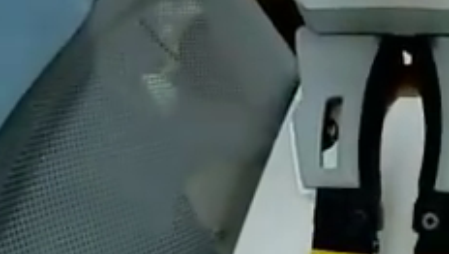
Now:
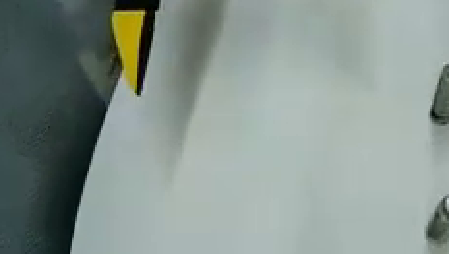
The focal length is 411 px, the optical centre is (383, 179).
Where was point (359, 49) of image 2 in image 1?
out of view
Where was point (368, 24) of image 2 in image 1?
out of view
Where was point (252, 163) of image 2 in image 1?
out of view
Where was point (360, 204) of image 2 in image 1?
out of view
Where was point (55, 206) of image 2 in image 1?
out of view
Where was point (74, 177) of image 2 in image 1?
out of view
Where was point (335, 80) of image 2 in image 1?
out of view
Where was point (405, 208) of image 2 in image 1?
out of view
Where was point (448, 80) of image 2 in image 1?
out of view
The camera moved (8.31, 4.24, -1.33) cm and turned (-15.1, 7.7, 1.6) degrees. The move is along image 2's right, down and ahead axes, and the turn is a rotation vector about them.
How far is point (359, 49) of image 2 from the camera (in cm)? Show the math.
Same point in image 1: out of view, so can't triangulate
Estimated depth ≈ 29.8 cm
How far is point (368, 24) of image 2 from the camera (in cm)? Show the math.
Same point in image 1: out of view, so can't triangulate
Estimated depth ≈ 30.7 cm
